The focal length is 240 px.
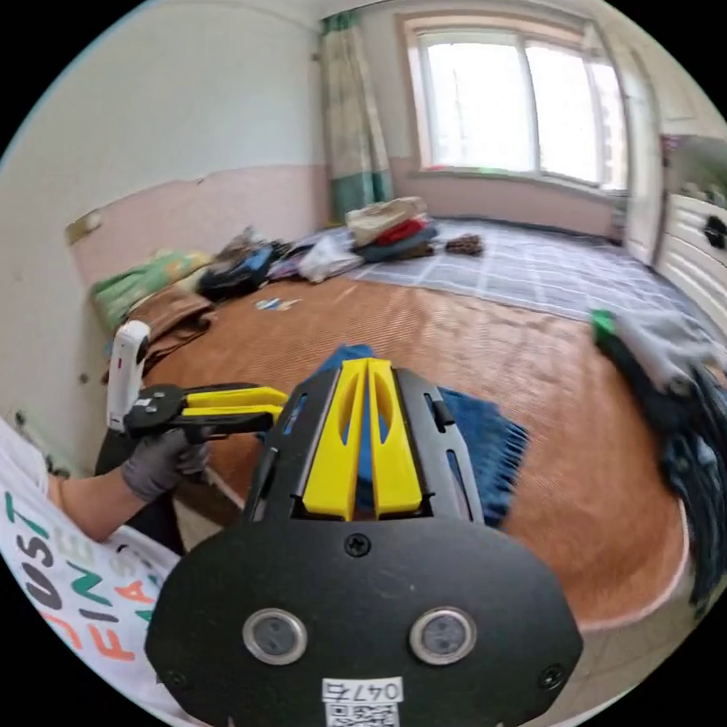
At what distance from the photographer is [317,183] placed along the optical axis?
93.45 inches

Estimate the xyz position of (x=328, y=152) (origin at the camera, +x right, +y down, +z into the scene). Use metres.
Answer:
(-0.477, -2.642, 2.290)

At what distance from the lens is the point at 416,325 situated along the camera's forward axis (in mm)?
776

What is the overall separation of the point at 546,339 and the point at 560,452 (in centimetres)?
43.2

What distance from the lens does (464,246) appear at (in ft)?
4.373

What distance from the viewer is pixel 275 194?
6.444 ft

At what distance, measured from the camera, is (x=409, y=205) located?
1.185 meters

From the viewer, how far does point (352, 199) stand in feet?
8.269

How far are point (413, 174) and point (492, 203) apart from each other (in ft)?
3.317

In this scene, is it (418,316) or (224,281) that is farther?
(224,281)

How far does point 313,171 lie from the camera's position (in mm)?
2249

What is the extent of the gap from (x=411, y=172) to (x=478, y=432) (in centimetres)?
316.5

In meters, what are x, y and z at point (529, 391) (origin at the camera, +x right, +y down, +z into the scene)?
(0.415, 0.071, 0.504)

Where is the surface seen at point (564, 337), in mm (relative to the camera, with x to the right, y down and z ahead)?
(687, -90, 636)

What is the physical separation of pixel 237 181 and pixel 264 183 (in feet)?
0.999

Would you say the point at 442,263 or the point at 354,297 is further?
the point at 442,263

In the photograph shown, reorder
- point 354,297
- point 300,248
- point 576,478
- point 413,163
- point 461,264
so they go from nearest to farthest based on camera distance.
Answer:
1. point 576,478
2. point 354,297
3. point 461,264
4. point 300,248
5. point 413,163

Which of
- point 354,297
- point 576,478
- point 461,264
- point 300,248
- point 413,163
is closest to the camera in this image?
point 576,478

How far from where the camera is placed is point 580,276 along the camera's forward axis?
1.020m

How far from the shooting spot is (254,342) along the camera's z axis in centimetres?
77.7

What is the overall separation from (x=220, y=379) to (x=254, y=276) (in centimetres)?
74.4

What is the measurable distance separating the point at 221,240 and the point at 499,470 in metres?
2.321
